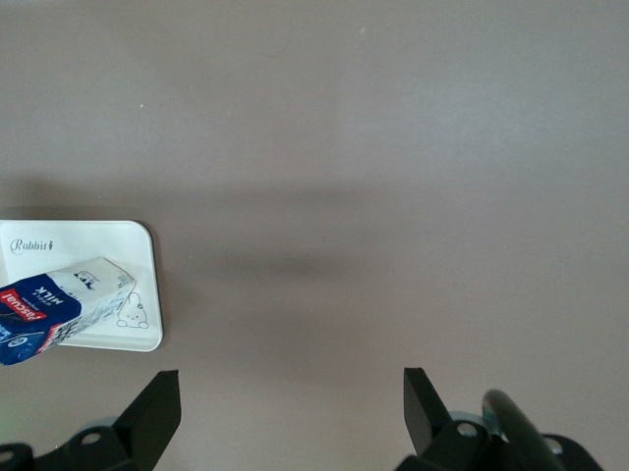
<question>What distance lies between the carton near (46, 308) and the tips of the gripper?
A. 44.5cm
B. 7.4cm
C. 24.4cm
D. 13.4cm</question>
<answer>A</answer>
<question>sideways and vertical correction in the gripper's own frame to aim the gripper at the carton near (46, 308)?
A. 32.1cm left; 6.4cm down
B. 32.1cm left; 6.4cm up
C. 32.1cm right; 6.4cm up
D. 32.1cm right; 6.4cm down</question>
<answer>A</answer>
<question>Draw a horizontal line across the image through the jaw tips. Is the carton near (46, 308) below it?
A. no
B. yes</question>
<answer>A</answer>
